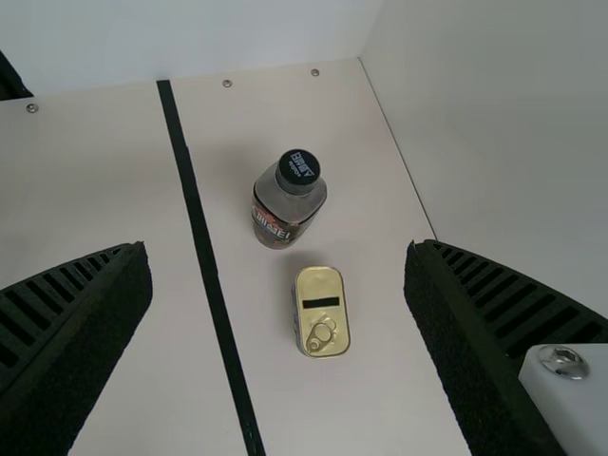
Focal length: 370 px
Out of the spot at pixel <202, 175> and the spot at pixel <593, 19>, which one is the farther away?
The spot at pixel <202, 175>.
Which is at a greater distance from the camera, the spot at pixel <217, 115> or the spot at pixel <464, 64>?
The spot at pixel <217, 115>.
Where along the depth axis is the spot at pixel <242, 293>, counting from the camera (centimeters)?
Roughly 45.4 centimeters.
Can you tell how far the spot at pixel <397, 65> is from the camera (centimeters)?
Roughly 53.1 centimeters.
